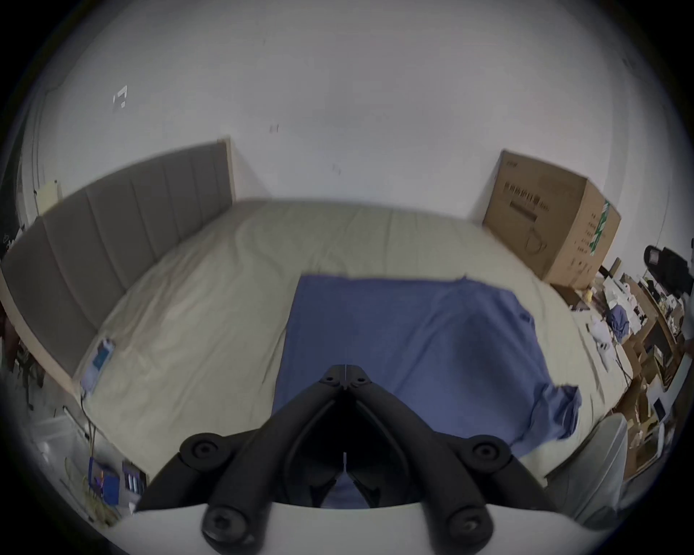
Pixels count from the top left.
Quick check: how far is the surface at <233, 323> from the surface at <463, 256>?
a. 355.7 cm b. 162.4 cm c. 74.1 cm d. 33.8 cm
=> c. 74.1 cm
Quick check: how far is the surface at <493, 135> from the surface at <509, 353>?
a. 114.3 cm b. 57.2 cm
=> a. 114.3 cm
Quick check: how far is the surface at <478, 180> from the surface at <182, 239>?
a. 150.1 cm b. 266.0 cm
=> a. 150.1 cm
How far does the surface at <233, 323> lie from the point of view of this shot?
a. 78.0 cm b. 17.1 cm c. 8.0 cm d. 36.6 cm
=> d. 36.6 cm
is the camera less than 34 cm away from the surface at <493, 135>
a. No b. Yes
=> a. No
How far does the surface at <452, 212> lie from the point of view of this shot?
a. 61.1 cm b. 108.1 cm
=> b. 108.1 cm
